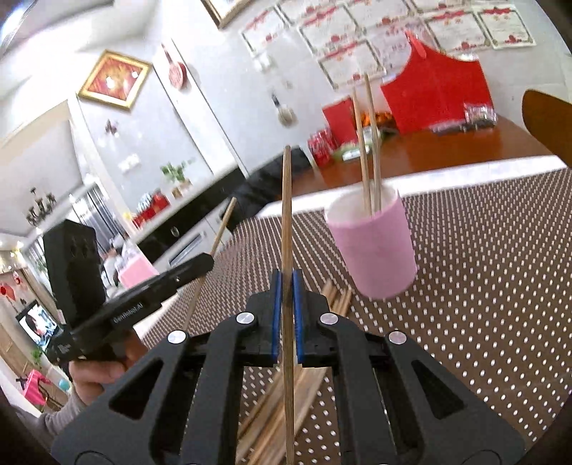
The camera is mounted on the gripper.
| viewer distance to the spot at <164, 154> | 1.398 m |
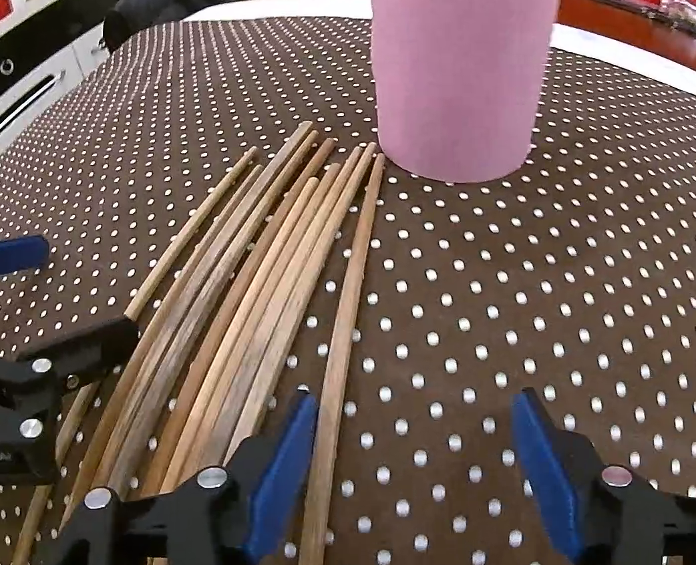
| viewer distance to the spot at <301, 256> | 0.163 m |
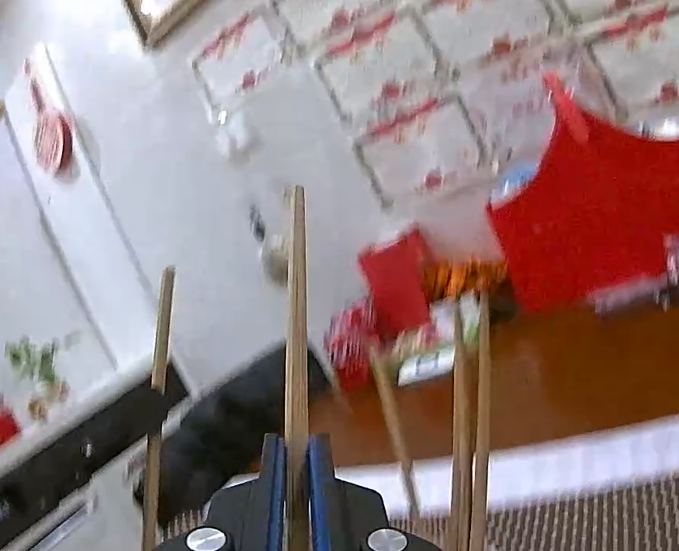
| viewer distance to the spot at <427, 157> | 0.982 m |
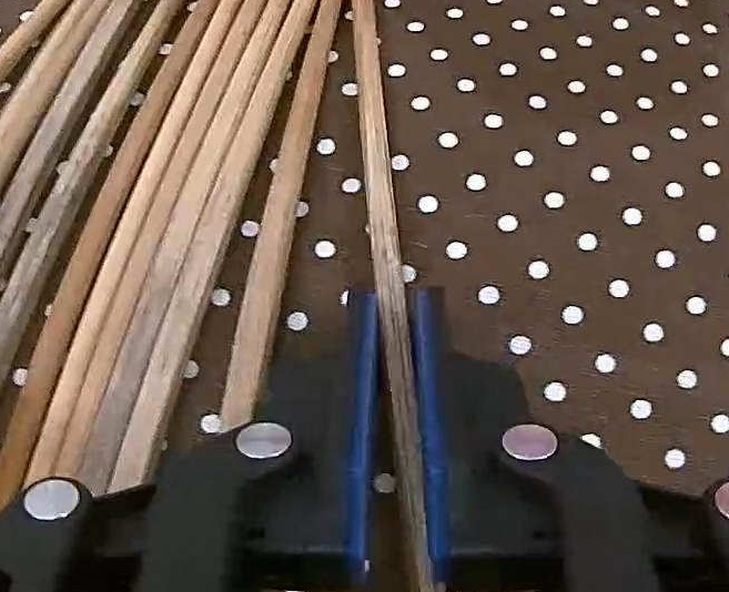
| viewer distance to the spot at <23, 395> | 0.129 m |
